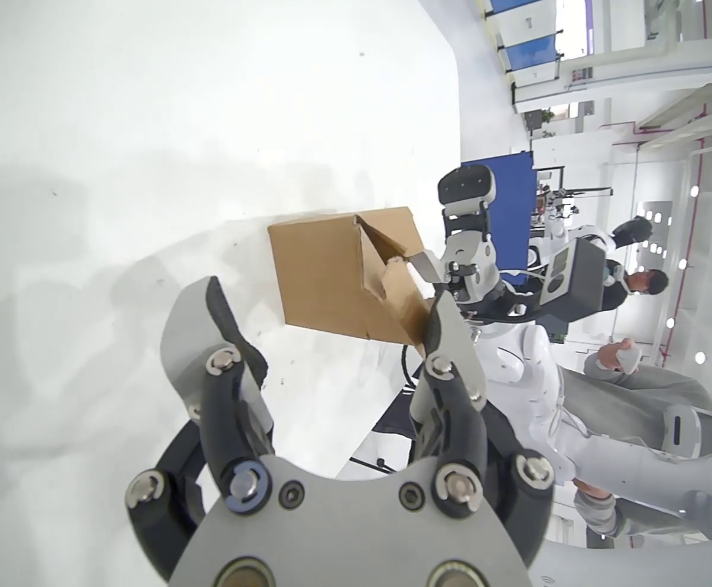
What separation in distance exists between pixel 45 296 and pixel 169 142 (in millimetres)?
99

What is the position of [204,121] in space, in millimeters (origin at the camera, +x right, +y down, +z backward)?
(-92, -104, -166)

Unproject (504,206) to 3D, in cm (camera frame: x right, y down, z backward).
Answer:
(70.8, -41.2, -134.6)

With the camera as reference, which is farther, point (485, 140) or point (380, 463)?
point (485, 140)

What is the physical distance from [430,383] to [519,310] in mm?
274

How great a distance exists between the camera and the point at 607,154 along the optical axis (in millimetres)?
5375

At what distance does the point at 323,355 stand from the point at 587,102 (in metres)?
7.776

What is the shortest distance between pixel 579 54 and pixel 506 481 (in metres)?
7.097

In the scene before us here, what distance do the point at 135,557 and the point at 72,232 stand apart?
178 mm

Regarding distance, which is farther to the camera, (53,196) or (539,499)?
(53,196)

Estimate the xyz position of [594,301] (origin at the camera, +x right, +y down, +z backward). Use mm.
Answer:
(185, 6, -214)

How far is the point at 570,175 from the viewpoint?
5734 millimetres

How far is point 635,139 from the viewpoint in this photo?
509.1cm

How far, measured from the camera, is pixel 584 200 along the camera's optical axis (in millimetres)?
4686

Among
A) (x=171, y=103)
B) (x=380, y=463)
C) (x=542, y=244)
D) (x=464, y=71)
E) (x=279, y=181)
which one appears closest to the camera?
(x=171, y=103)

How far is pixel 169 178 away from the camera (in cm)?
15.2

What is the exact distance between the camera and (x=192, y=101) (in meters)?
0.159

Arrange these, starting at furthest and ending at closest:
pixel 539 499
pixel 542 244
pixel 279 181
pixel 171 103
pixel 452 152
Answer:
pixel 542 244 → pixel 452 152 → pixel 279 181 → pixel 171 103 → pixel 539 499

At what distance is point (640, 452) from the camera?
431 mm

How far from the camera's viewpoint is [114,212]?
0.132 metres

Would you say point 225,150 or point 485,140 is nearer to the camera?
point 225,150

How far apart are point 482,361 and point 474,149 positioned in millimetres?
3868

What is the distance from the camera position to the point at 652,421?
690mm
